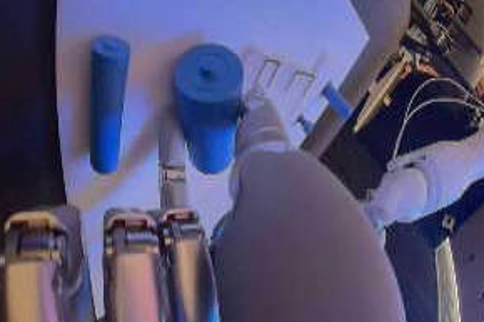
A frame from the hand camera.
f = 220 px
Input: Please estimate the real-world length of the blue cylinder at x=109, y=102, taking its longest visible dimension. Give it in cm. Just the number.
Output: 4.9
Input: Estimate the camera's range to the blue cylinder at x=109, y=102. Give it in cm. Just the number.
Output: 7.6
